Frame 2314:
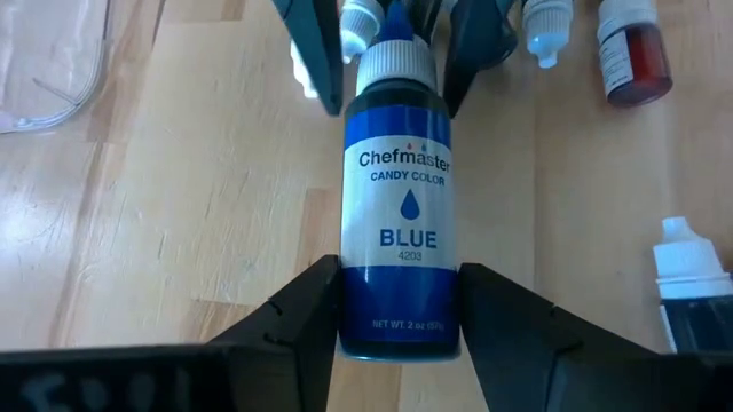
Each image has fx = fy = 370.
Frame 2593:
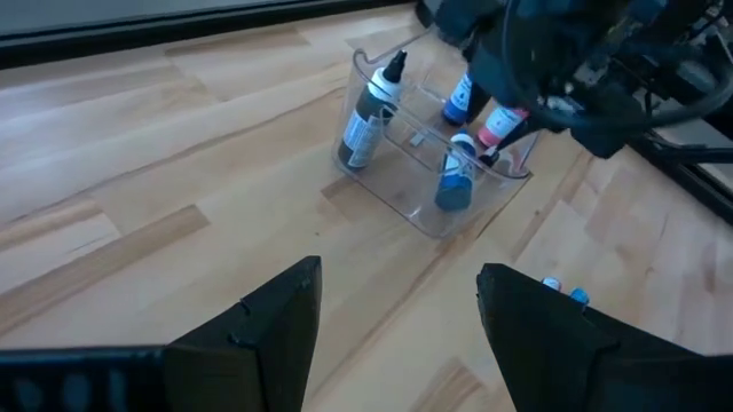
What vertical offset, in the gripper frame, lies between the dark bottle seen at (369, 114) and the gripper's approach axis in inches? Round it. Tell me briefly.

Shift 1 in up to line up.

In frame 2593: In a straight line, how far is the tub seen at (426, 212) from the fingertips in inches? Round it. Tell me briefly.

I'd put it at 10 in.

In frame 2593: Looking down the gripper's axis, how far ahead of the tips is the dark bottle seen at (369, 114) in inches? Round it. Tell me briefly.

About 9 in, forward only.

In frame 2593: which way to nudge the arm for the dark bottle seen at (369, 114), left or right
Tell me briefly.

That's left.

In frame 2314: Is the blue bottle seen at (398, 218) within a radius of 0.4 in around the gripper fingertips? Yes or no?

No

